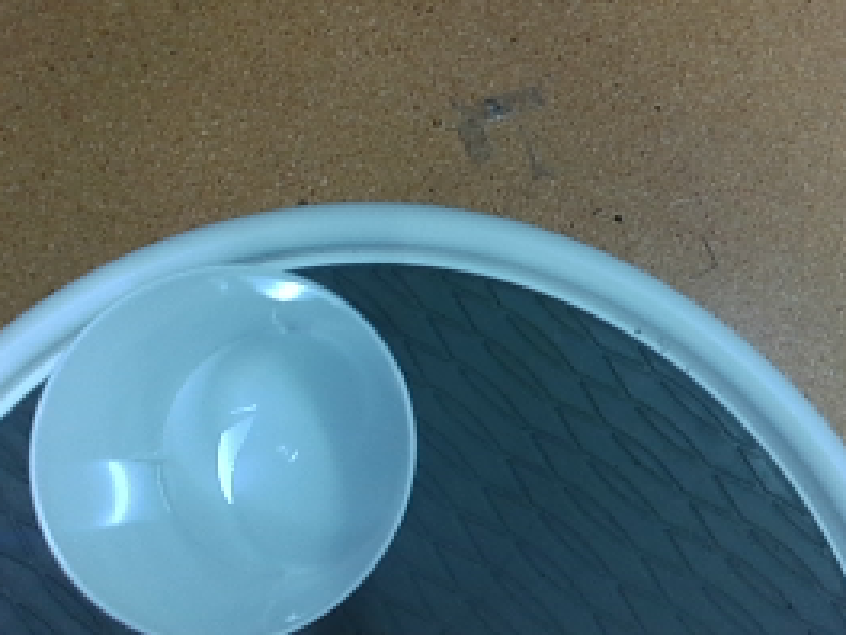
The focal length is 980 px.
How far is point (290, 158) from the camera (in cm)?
46.5
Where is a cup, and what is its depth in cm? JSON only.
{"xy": [225, 437], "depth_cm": 25.6}
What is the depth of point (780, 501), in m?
0.27
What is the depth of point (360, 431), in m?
0.26
